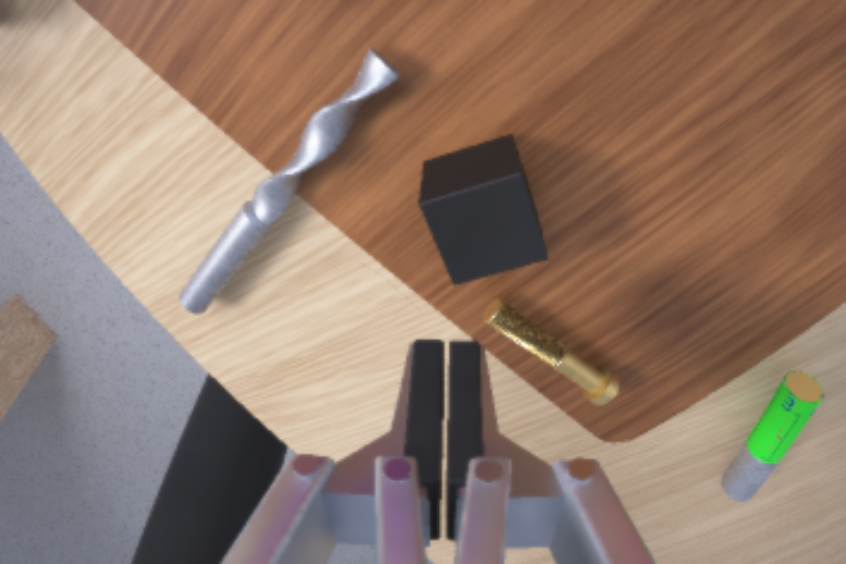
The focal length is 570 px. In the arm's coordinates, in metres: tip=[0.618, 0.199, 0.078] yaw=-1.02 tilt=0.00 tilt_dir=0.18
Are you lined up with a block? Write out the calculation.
Block: at (481, 211)
Spot straight below the gripper: (449, 252)
Offset right in the picture ≈ 0.007 m
Offset up in the picture ≈ 0.027 m
Picture right, in the arm's axes = (cos(yaw), sin(yaw)) = (cos(-1.02), sin(-1.02)) = (0.523, -0.852)
Picture up, in the arm's axes = (-sin(yaw), cos(yaw)) = (0.852, 0.523)
Move = offset right × picture right + offset up × picture up = 0.007 × (0.523, -0.852) + 0.027 × (0.852, 0.523) = (0.027, 0.008) m
Target = tip + move = (0.618, 0.199) + (0.027, 0.008) = (0.645, 0.207) m
Distance to move = √(0.027² + 0.008²) = 0.028 m
Lined up (within 0.02 m)? 0.028 ≥ 0.02, so no
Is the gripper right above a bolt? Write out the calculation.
Bolt: at (553, 352)
Spot straight below the gripper: (449, 252)
Offset right in the picture ≈ 0.033 m
Offset up in the picture ≈ -0.031 m
Picture right, in the arm's axes = (cos(yaw), sin(yaw)) = (cos(-1.02), sin(-1.02)) = (0.523, -0.852)
Picture up, in the arm's axes = (-sin(yaw), cos(yaw)) = (0.852, 0.523)
Move = offset right × picture right + offset up × picture up = 0.033 × (0.523, -0.852) + (-0.031) × (0.852, 0.523) = (-0.009, -0.044) m
Target = tip + move = (0.618, 0.199) + (-0.009, -0.044) = (0.609, 0.155) m
Distance to move = √((-0.009)² + (-0.044)²) = 0.045 m
Lined up (within 0.02 m)? 0.045 ≥ 0.02, so no
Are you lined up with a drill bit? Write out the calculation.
Drill bit: at (283, 185)
Spot straight below the gripper: (449, 252)
Offset right in the picture ≈ -0.043 m
Offset up in the picture ≈ 0.026 m
Picture right, in the arm's axes = (cos(yaw), sin(yaw)) = (cos(-1.02), sin(-1.02)) = (0.523, -0.852)
Picture up, in the arm's axes = (-sin(yaw), cos(yaw)) = (0.852, 0.523)
Move = offset right × picture right + offset up × picture up = -0.043 × (0.523, -0.852) + 0.026 × (0.852, 0.523) = (0.000, 0.050) m
Target = tip + move = (0.618, 0.199) + (0.000, 0.050) = (0.618, 0.249) m
Distance to move = √(0.000² + 0.050²) = 0.050 m
Lined up (within 0.02 m)? 0.050 ≥ 0.02, so no
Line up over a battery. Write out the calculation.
Battery: at (773, 436)
Spot straight below the gripper: (449, 252)
Offset right in the picture ≈ 0.129 m
Offset up in the picture ≈ -0.075 m
Picture right, in the arm's axes = (cos(yaw), sin(yaw)) = (cos(-1.02), sin(-1.02)) = (0.523, -0.852)
Picture up, in the arm's axes = (-sin(yaw), cos(yaw)) = (0.852, 0.523)
Move = offset right × picture right + offset up × picture up = 0.129 × (0.523, -0.852) + (-0.075) × (0.852, 0.523) = (0.004, -0.149) m
Target = tip + move = (0.618, 0.199) + (0.004, -0.149) = (0.622, 0.050) m
Distance to move = √(0.004² + (-0.149)²) = 0.149 m
Lined up before moving (within 0.02 m)? 0.149 ≥ 0.02, so no
